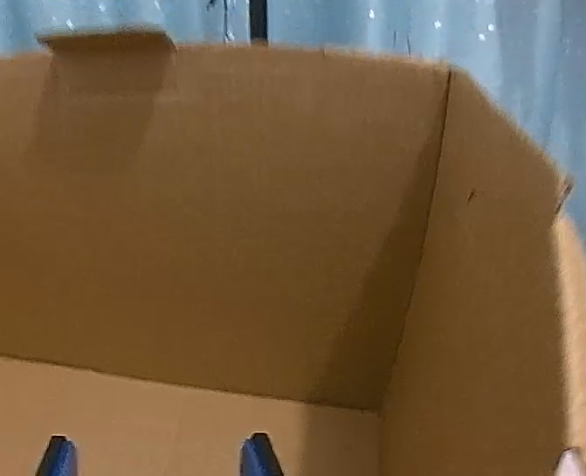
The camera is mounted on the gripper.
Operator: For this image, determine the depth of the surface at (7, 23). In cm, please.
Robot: 105.9 cm.
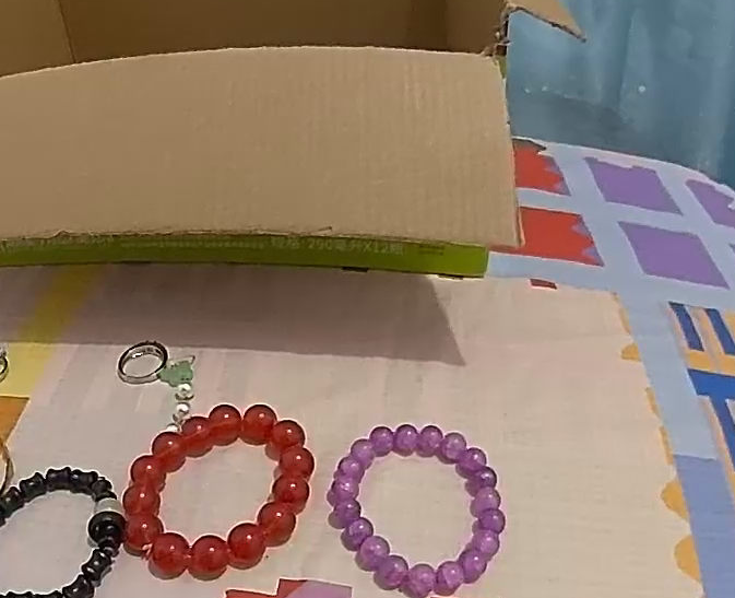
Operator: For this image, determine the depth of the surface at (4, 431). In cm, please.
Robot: 25.5 cm.
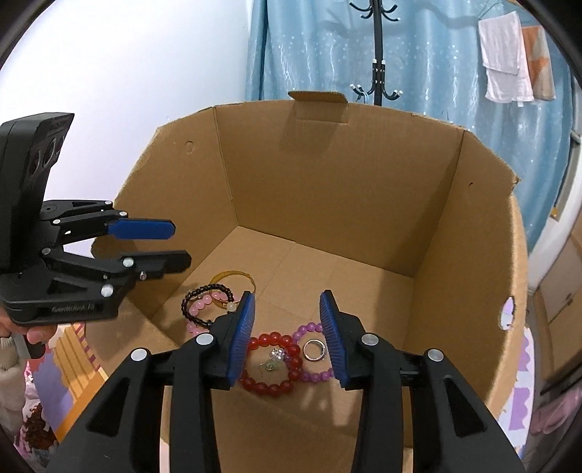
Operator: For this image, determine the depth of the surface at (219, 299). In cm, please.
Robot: 26.8 cm.
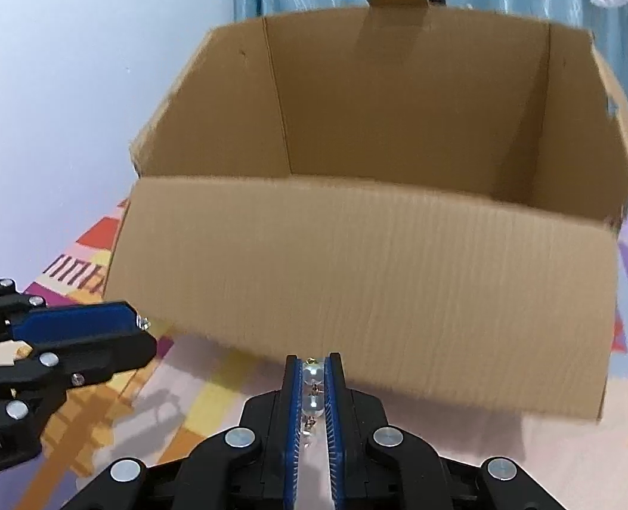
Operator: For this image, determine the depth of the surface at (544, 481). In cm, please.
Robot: 15.1 cm.
